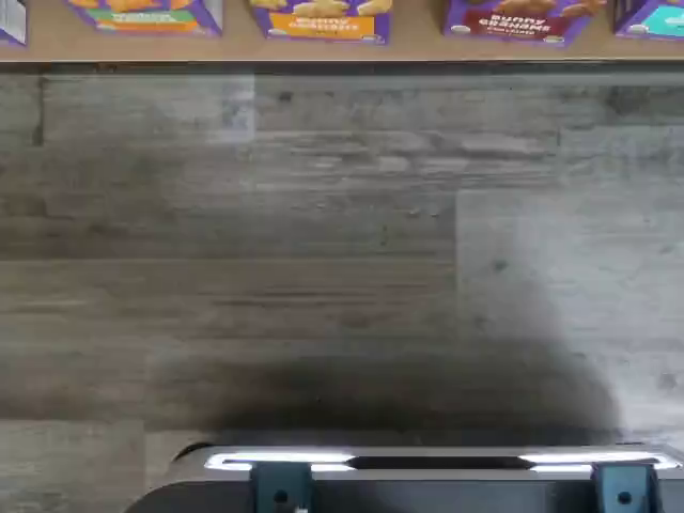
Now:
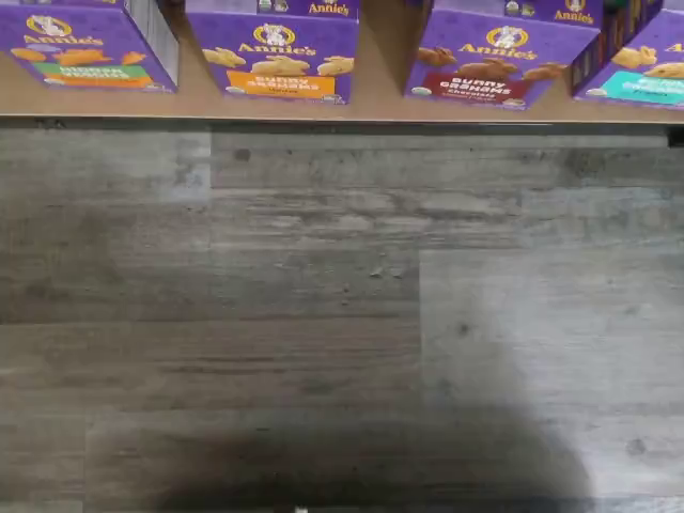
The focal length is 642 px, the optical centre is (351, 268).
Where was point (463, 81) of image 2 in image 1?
[502, 18]
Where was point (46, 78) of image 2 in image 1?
[98, 24]
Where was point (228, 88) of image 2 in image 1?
[270, 30]
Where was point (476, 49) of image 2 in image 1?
out of view
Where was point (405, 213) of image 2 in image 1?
[443, 153]
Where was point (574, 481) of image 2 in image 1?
[604, 412]
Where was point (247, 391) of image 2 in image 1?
[292, 323]
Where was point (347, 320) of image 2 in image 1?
[386, 257]
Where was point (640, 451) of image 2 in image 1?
[670, 384]
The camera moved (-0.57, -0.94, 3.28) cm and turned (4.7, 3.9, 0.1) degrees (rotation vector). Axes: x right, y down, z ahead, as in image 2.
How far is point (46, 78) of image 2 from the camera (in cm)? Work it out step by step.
Same point in image 1: (98, 24)
Lens distortion: small
Corrected for the turn = (98, 24) rotated by (-4.7, -3.9, -0.1) degrees = (53, 77)
Disparity in x = 53 − 46 = 7 px, too small to triangulate
Estimated depth ≈ 65.2 cm
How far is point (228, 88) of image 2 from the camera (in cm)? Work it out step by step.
Same point in image 1: (270, 30)
Lens distortion: small
Corrected for the turn = (270, 30) rotated by (-4.7, -3.9, -0.1) degrees = (228, 86)
Disparity in y = 86 − 88 = -2 px, too small to triangulate
Estimated depth ≈ 66.8 cm
